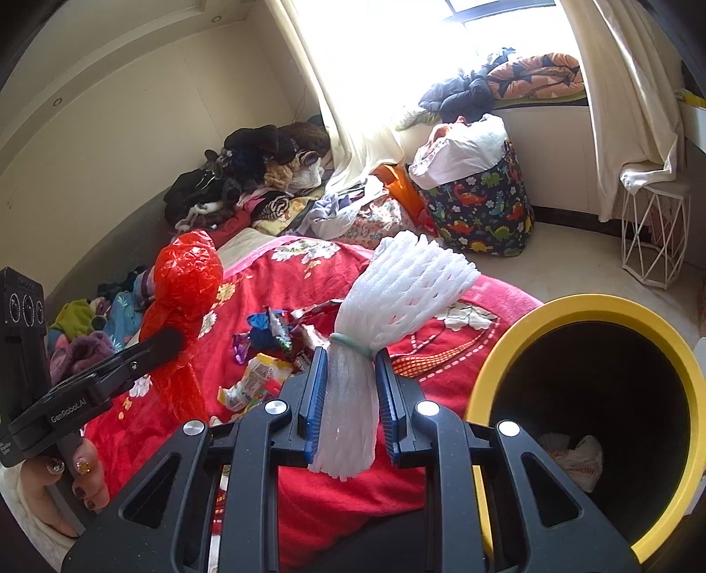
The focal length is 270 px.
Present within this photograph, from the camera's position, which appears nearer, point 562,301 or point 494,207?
point 562,301

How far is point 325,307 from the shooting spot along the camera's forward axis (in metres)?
0.39

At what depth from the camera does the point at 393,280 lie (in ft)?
0.42

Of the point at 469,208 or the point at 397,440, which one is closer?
the point at 397,440

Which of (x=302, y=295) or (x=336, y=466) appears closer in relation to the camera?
(x=336, y=466)

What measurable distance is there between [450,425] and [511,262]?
1250 mm

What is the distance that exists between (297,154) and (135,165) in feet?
5.10

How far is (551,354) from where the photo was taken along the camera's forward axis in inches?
8.22

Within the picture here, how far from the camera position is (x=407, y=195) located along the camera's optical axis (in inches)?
62.65

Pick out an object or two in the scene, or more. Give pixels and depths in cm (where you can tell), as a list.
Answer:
- yellow-white packet (254, 378): 30.1 cm
- pale green rubber band (351, 342)
- white foam fruit net (393, 299)
- white wire side table (652, 233)
- dinosaur-print laundry bag (481, 207): 100.8 cm
- yellow trash bin (587, 308)

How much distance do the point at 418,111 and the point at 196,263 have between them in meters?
1.73

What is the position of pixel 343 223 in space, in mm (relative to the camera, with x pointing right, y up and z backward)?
(-40, 345, -1392)

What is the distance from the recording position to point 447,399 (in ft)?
0.78

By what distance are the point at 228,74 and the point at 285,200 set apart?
5.660ft

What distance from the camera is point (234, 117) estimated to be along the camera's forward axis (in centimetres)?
201.1

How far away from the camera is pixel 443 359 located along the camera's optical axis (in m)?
0.27

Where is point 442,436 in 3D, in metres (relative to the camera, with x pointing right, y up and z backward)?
(0.026, -0.042, -0.065)

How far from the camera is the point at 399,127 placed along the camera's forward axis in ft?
4.97
